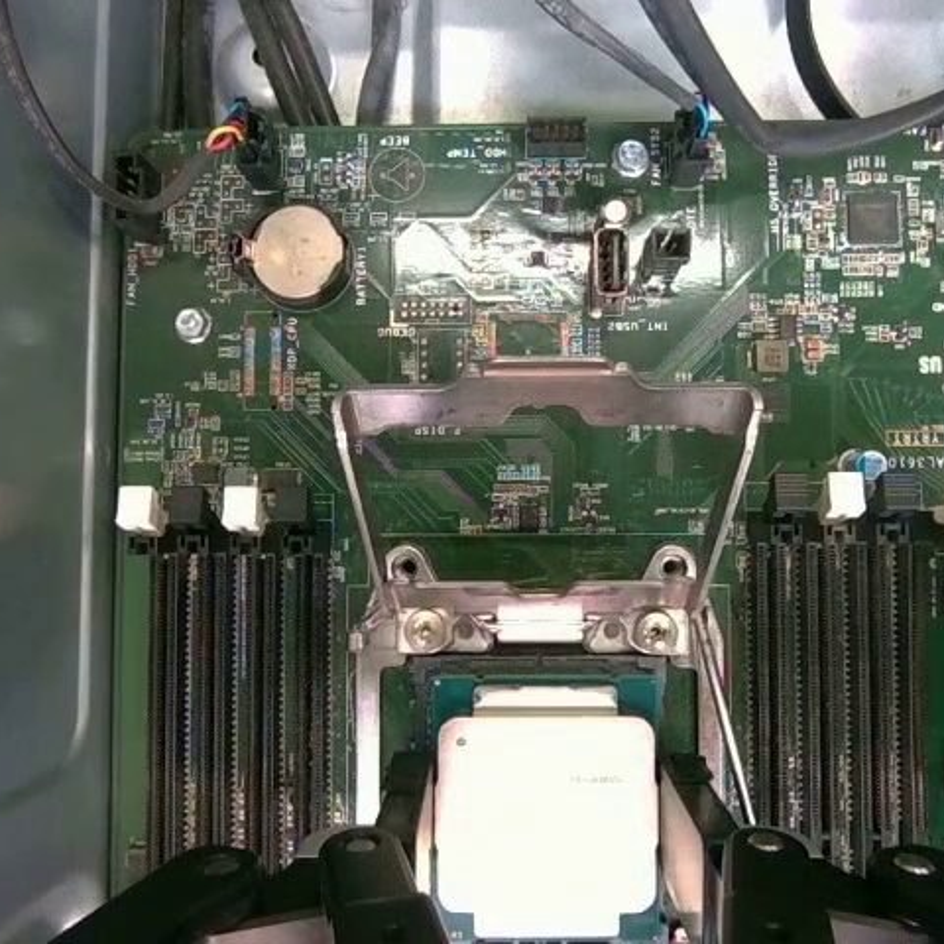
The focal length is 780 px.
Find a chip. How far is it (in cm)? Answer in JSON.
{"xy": [872, 211], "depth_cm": 16.5}
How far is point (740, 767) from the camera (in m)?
0.158
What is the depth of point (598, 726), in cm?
15.2
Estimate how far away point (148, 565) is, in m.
0.163
